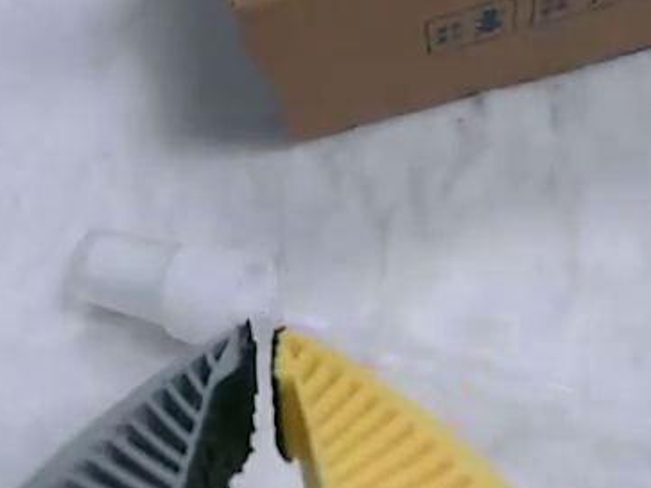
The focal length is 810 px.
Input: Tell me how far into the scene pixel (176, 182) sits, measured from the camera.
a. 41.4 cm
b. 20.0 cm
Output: b.
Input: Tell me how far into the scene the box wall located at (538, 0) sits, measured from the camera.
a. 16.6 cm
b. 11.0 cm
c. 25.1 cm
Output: a.
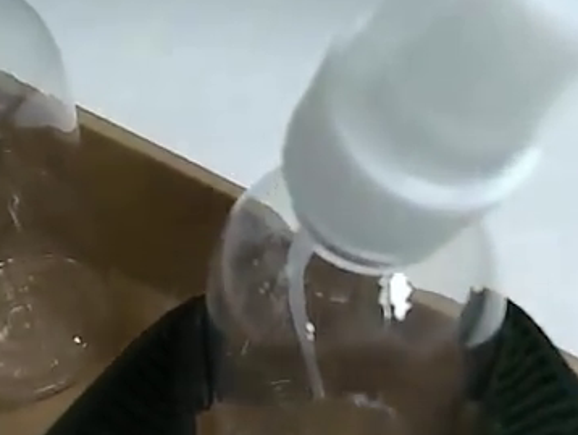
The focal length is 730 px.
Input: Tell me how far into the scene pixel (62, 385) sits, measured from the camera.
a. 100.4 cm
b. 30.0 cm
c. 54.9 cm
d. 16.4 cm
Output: d.
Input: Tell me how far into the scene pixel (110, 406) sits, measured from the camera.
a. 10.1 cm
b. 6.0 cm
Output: a.
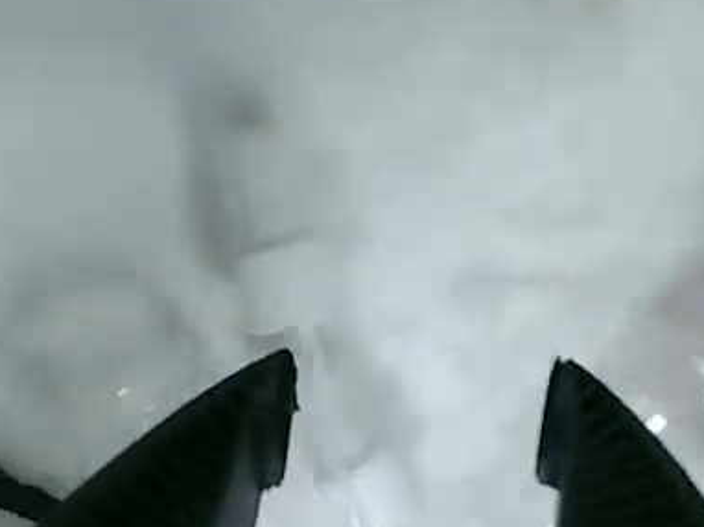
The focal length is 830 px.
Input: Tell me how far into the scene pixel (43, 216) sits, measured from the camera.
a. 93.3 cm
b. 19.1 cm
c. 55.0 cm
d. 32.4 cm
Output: b.
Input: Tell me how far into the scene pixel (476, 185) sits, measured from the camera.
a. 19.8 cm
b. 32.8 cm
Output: a.
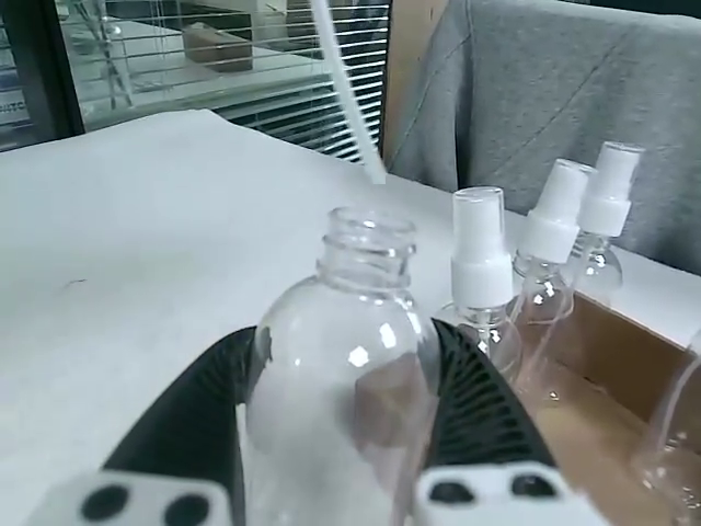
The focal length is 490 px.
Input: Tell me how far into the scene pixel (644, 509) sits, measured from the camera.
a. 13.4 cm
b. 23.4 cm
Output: b.
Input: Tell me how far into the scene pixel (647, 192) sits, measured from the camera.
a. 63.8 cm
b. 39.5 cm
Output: b.
